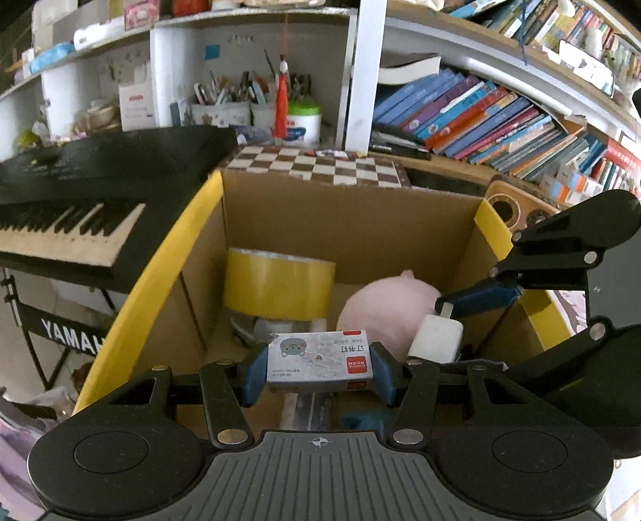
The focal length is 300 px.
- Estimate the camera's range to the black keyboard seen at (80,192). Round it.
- 14in
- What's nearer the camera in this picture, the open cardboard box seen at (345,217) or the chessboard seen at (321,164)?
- The open cardboard box
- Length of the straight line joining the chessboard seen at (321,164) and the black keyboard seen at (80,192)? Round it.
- 16in
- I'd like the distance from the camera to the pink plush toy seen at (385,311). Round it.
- 7in
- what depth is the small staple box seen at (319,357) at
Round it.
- 5in
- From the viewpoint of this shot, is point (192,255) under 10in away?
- Yes
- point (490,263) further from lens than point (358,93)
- No
